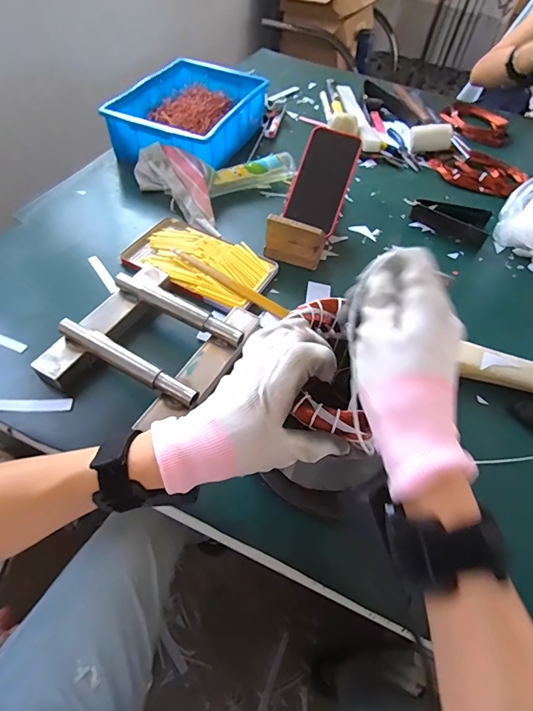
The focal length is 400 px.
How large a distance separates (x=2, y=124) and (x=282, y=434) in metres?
1.31

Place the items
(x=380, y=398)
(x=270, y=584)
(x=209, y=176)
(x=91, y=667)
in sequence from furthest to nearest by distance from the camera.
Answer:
(x=270, y=584) → (x=209, y=176) → (x=91, y=667) → (x=380, y=398)

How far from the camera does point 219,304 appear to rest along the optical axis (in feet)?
1.75

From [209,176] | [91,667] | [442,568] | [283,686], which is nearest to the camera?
[442,568]

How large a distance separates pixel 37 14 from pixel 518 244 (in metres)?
1.19

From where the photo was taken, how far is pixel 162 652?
0.89 metres

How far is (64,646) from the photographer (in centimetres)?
45.2

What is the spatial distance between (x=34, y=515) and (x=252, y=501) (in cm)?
19.4

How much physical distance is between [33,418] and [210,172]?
0.45 m

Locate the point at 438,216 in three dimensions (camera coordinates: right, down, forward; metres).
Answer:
(0.293, -0.237, 0.687)

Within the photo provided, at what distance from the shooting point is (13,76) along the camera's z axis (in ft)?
3.37

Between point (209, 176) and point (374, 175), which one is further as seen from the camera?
point (374, 175)

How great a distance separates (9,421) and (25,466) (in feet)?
0.52

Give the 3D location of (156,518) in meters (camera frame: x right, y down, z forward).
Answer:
(-0.156, 0.230, 0.569)

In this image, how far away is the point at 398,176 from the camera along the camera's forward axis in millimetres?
775

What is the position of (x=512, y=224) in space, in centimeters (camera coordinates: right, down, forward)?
(39.7, -21.2, 65.0)

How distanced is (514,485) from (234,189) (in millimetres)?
586

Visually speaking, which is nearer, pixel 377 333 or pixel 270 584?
pixel 377 333

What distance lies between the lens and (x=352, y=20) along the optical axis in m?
1.50

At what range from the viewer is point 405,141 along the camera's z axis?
858mm

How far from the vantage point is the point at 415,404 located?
21.1 centimetres

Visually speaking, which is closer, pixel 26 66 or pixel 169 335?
pixel 169 335

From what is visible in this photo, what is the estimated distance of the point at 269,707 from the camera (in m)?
0.84
